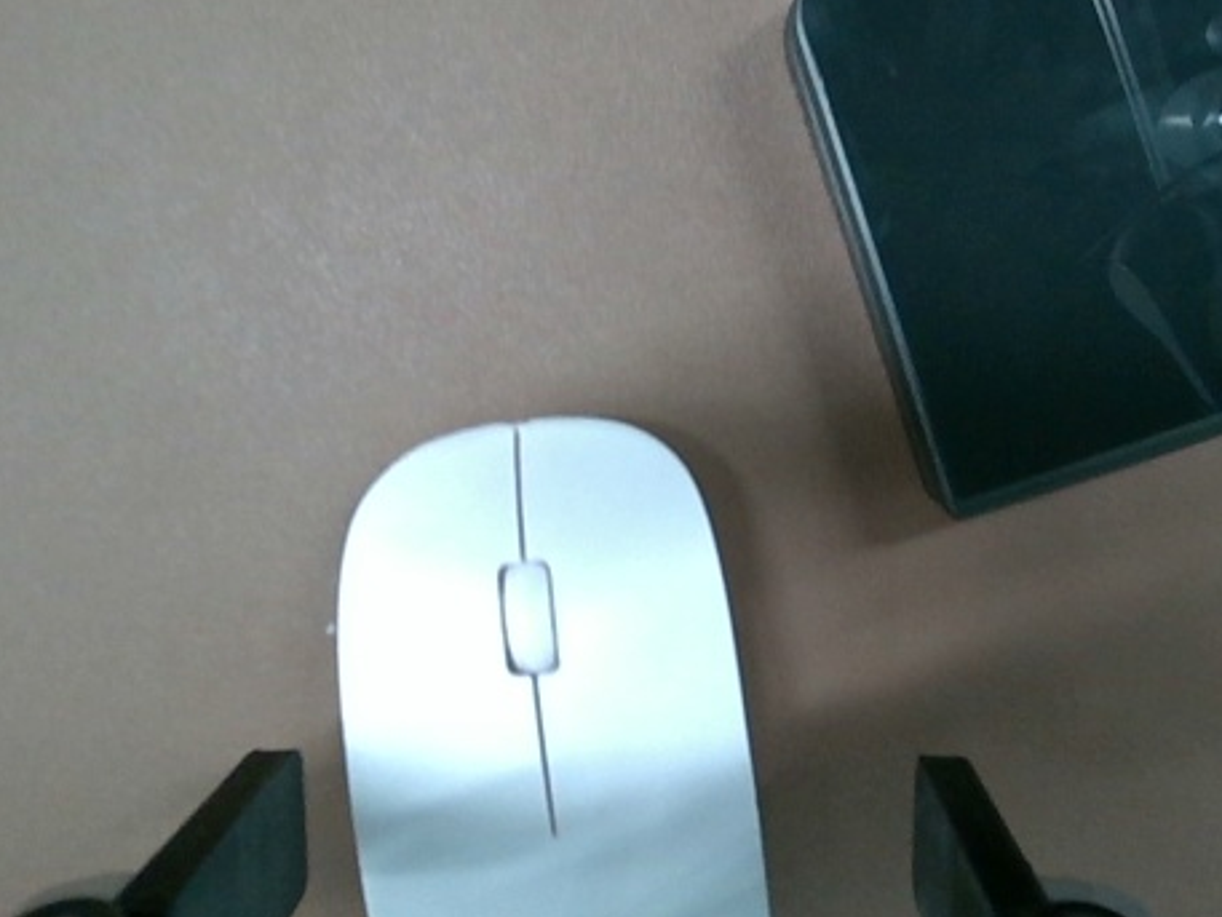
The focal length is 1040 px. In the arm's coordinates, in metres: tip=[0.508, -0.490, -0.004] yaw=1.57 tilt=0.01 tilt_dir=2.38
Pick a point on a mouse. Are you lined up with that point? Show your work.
Mouse: pixel (552, 790)
Spot straight below the gripper: (611, 780)
Offset right in the picture ~ -0.007 m
Offset up in the picture ~ 0.008 m
Picture right, in the arm's axes = (cos(yaw), sin(yaw)) = (cos(1.57), sin(1.57)) = (0.001, 1.000)
Picture up, in the arm's axes = (-sin(yaw), cos(yaw)) = (-1.000, 0.001)
Move = offset right * picture right + offset up * picture up = -0.007 * (0.001, 1.000) + 0.008 * (-1.000, 0.001) = (-0.008, -0.007) m
Target = tip + move = (0.508, -0.490) + (-0.008, -0.007) = (0.500, -0.497) m
Length of the move = sqrt((-0.008)**2 + (-0.007)**2) = 0.011 m
Lined up (within 0.02 m)? 0.011 < 0.02, so yes
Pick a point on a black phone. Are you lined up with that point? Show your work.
Black phone: pixel (1070, 97)
Spot straight below the gripper: (611, 780)
Offset right in the picture ~ 0.068 m
Offset up in the picture ~ 0.102 m
Picture right, in the arm's axes = (cos(yaw), sin(yaw)) = (cos(1.57), sin(1.57)) = (0.001, 1.000)
Picture up, in the arm's axes = (-sin(yaw), cos(yaw)) = (-1.000, 0.001)
Move = offset right * picture right + offset up * picture up = 0.068 * (0.001, 1.000) + 0.102 * (-1.000, 0.001) = (-0.102, 0.068) m
Target = tip + move = (0.508, -0.490) + (-0.102, 0.068) = (0.406, -0.422) m
Length of the move = sqrt((-0.102)**2 + 0.068**2) = 0.123 m
Lined up (within 0.02 m)? 0.123 >= 0.02, so no
